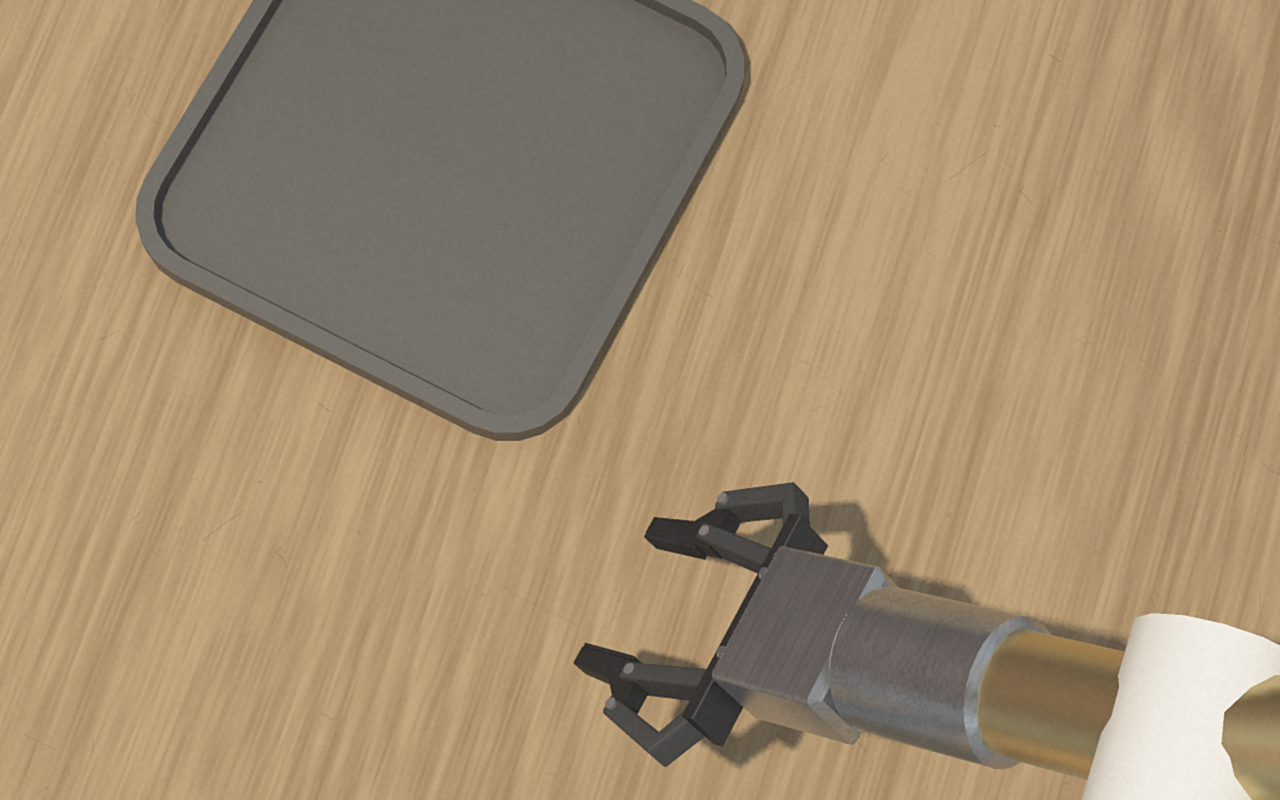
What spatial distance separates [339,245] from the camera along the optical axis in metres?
1.136

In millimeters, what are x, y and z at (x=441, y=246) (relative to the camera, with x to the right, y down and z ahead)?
(-87, -67, 1137)

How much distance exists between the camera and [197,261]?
113.3 centimetres

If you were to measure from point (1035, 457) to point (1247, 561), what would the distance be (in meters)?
0.100

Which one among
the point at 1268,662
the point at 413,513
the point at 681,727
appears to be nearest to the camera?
the point at 1268,662

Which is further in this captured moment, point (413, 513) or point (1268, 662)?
point (413, 513)

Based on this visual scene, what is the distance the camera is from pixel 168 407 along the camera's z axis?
111.8 centimetres

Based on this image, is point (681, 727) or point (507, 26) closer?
point (681, 727)

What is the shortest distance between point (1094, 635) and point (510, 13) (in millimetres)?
377

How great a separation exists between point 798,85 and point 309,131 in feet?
0.718

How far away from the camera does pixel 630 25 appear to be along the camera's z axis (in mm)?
1167

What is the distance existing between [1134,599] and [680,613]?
0.193 m

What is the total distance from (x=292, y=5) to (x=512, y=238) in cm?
14.9

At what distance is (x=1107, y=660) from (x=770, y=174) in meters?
0.374

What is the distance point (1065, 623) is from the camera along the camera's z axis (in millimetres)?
1100

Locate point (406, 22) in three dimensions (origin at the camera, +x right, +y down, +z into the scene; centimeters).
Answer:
(-10.5, -16.9, 116.5)

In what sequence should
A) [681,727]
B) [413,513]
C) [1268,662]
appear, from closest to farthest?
[1268,662], [681,727], [413,513]

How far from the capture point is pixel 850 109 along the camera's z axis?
1.162 metres

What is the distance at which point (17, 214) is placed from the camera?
1.140 meters

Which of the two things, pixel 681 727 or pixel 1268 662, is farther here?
pixel 681 727

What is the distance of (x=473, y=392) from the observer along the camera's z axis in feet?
3.672

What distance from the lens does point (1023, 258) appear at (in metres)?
1.144

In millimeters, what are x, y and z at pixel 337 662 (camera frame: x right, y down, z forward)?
(-127, 110, 1089)
